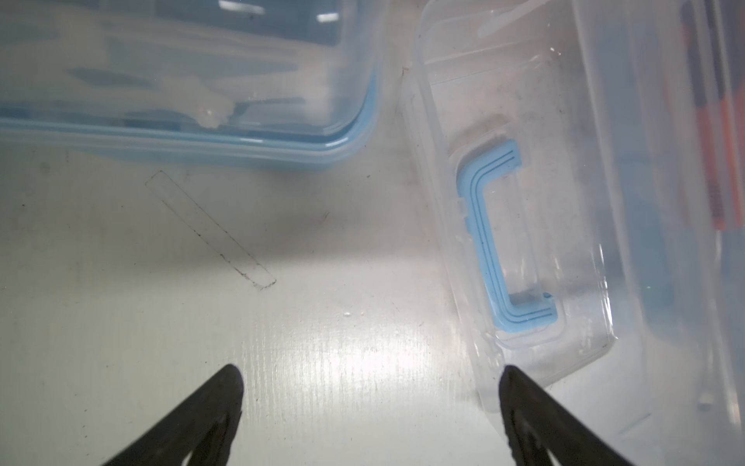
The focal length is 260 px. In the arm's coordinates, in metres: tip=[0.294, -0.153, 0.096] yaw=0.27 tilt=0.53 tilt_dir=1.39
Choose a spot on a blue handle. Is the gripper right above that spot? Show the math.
Blue handle: at (516, 317)
Spot straight below the gripper: (340, 310)
Offset right in the picture ≈ 0.139 m
Offset up in the picture ≈ -0.014 m
Picture right, in the arm's axes = (cos(yaw), sin(yaw)) = (cos(0.27), sin(0.27)) = (0.964, 0.267)
Picture up, in the arm's axes = (-sin(yaw), cos(yaw)) = (-0.267, 0.964)
Move = offset right * picture right + offset up * picture up = 0.139 * (0.964, 0.267) + (-0.014) * (-0.267, 0.964) = (0.138, 0.024) m
New position = tip + move = (0.294, -0.153) + (0.138, 0.024) = (0.432, -0.129) m
Distance to move = sqrt(0.138^2 + 0.024^2) = 0.140 m
Lined up (within 0.02 m)? 0.140 >= 0.02, so no
